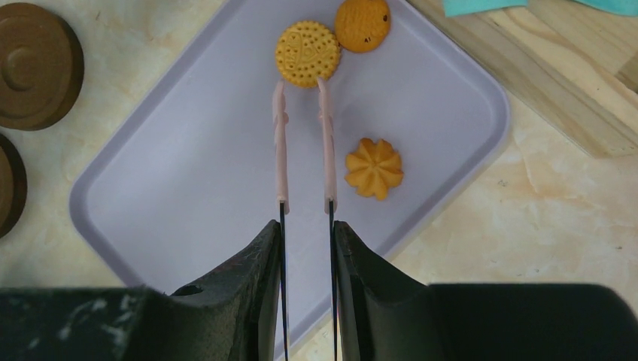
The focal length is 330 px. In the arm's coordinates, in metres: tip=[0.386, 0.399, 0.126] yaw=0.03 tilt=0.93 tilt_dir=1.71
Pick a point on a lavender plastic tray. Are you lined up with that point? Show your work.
Lavender plastic tray: at (171, 204)
Spot straight below the gripper: (331, 216)
Error right in the picture: about -0.134 m
Error up in the picture: about 0.008 m
Picture right, in the arm's axes = (cos(yaw), sin(yaw)) = (cos(0.03), sin(0.03)) = (1.000, 0.030)
Picture up, in the arm's axes = (-sin(yaw), cos(yaw)) = (-0.030, 1.000)
Move = error right * picture right + error up * picture up = -0.134 * (1.000, 0.030) + 0.008 * (-0.030, 1.000) = (-0.134, 0.004) m
Target = tip + move = (0.386, 0.399) + (-0.134, 0.004) = (0.252, 0.403) m
Length of the move = sqrt((-0.134)^2 + 0.004^2) = 0.134 m
Lined up (within 0.02 m)? 0.134 >= 0.02, so no
